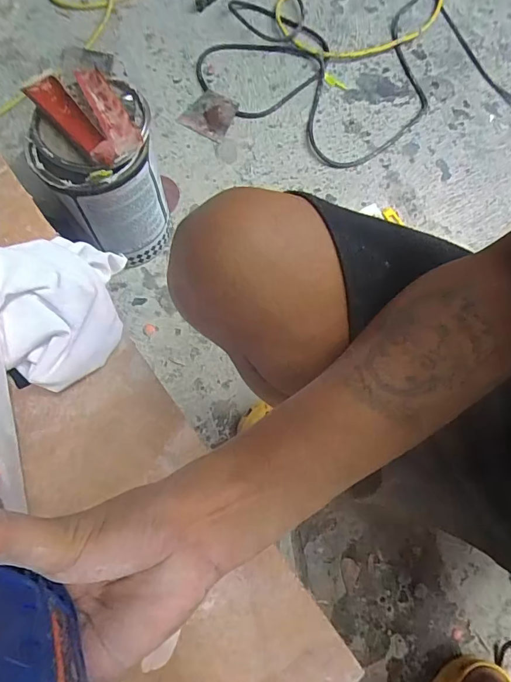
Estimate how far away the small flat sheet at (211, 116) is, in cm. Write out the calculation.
Edges: (184, 110), (226, 134)
True size ≈ 9.4 cm
Size in pixels = √((226 - 184)² + (134 - 110)²) = 48 px
Focal length ≈ 430 px
Distance = focal length × true size / size in pixels = 430 × 9.4 / 48 = 84.2 cm
